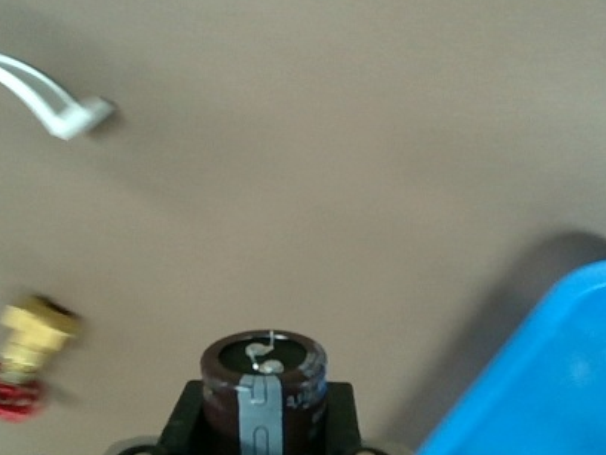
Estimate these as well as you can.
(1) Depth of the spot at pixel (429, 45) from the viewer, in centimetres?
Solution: Roughly 29.5 cm.
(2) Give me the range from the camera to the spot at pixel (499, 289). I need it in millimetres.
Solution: About 329 mm.
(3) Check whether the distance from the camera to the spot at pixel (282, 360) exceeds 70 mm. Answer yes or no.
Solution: Yes.
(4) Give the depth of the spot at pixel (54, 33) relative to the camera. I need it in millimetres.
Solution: About 324 mm.
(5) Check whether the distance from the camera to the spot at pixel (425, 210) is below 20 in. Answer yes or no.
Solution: Yes.
